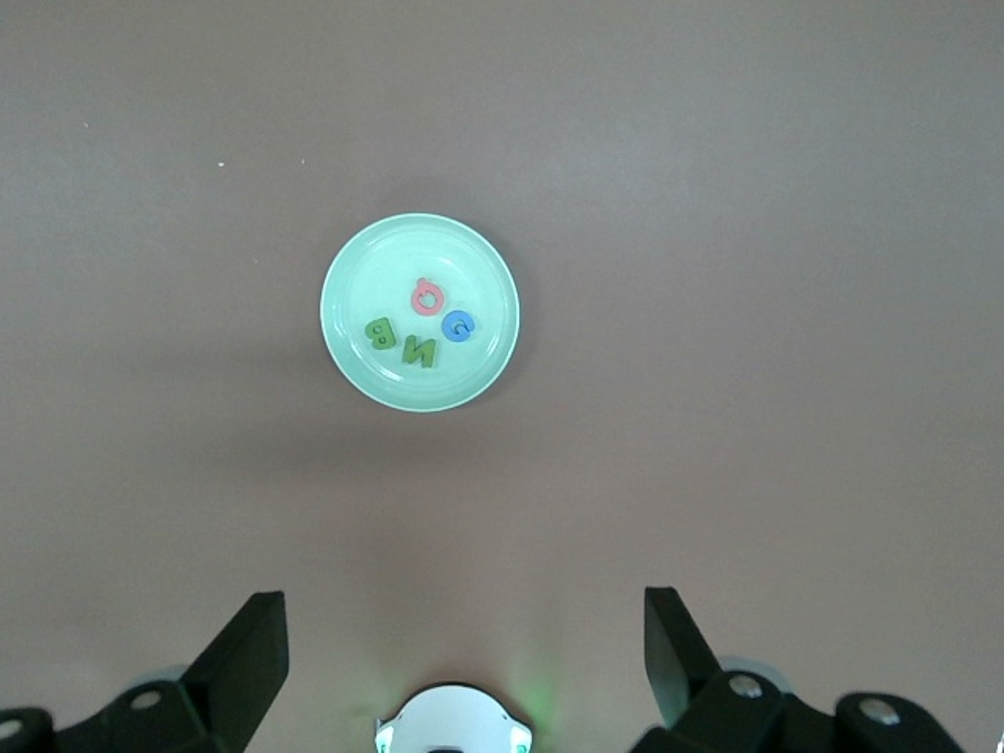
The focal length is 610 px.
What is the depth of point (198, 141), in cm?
59.1
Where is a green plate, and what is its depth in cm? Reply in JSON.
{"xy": [419, 301], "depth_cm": 62.2}
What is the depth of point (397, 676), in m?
0.725
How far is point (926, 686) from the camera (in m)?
0.725
